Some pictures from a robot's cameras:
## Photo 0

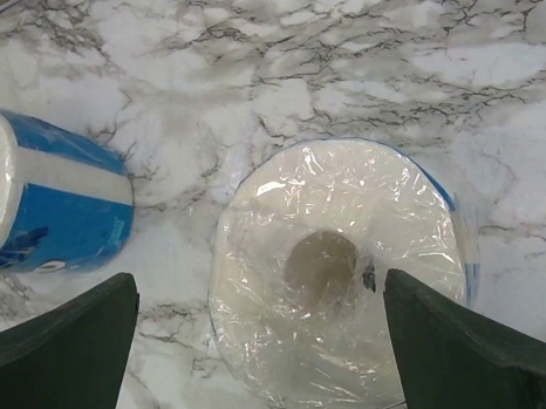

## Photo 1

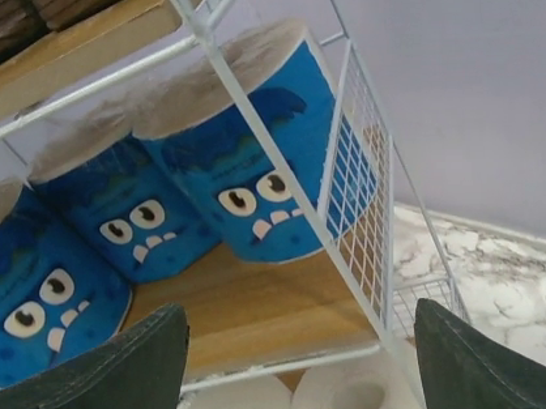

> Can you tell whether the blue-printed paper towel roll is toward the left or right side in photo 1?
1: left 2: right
1
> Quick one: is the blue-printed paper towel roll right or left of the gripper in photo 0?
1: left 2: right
1
